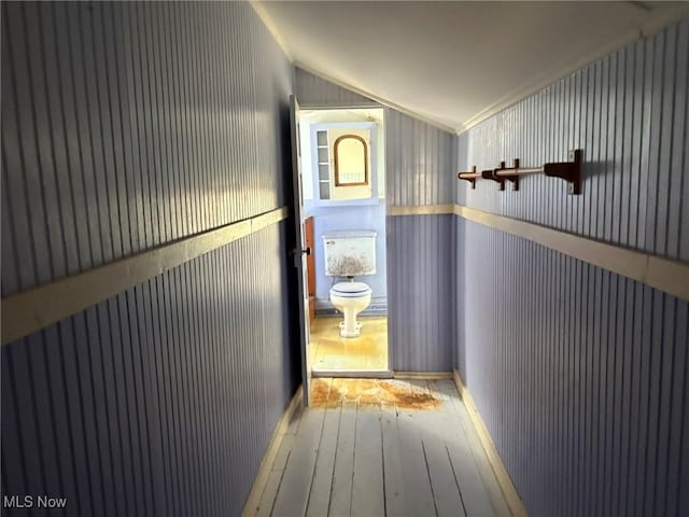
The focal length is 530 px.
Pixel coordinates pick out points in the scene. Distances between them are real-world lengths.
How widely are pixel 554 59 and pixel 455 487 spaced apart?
1798mm

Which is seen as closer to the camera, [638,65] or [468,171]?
[638,65]

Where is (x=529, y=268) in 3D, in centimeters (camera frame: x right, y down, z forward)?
(67, 4, 192)

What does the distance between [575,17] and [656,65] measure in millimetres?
231

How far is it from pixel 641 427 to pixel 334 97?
2.88 meters

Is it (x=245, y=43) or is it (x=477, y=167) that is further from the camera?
(x=477, y=167)

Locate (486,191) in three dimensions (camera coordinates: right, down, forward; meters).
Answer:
(0.69, -0.33, 2.59)

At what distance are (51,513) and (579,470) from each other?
1288 millimetres

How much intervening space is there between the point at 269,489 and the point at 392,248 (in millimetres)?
1795

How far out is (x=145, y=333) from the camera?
1250 mm

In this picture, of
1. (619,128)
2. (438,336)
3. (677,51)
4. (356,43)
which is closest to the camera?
(677,51)

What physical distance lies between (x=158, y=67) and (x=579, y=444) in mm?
1506

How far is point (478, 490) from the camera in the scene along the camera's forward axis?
2.31m

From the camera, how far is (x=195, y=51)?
162 cm

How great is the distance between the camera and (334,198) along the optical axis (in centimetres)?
502

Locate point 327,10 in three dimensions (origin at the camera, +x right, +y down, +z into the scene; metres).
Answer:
(-0.06, -0.88, 1.87)

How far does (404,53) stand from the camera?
6.61 ft

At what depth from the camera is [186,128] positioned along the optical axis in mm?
1535

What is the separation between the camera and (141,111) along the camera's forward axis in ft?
4.05

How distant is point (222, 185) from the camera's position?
1.86 m

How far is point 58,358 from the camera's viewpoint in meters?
0.90

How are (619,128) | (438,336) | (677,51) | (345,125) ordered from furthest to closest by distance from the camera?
(345,125)
(438,336)
(619,128)
(677,51)

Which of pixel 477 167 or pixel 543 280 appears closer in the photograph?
pixel 543 280
